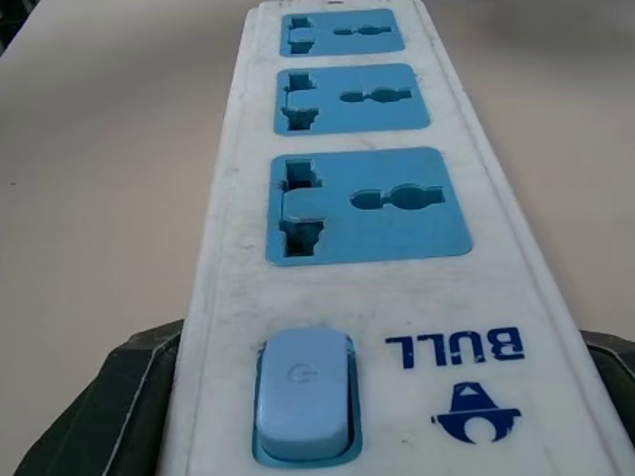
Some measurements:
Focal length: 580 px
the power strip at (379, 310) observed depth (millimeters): 80
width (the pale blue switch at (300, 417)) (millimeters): 10
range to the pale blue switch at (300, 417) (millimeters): 65
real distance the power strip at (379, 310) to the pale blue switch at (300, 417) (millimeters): 21
